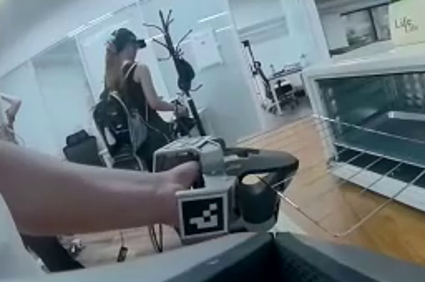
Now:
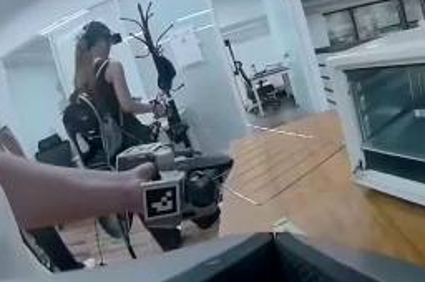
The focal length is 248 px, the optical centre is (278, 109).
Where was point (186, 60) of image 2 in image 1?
[205, 62]
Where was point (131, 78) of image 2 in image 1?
[156, 79]
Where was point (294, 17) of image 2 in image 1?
[309, 19]
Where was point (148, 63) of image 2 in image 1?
[169, 65]
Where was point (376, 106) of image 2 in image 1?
[350, 108]
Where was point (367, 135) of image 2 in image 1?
[339, 133]
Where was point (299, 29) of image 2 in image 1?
[314, 31]
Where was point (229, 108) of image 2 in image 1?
[247, 107]
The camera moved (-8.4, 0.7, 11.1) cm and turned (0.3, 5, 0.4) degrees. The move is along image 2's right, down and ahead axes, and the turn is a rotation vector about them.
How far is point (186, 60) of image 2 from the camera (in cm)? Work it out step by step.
Match in image 1: (205, 62)
Lens distortion: small
Corrected for the turn = (205, 62) rotated by (-0.3, -5, -0.4) degrees = (181, 63)
Disparity in x = 181 - 186 = -5 px, too small to triangulate
Depth ≈ 286.1 cm
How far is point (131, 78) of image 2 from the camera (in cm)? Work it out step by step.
Match in image 1: (156, 79)
Lens distortion: too large to triangulate
Depth ≈ 274.2 cm
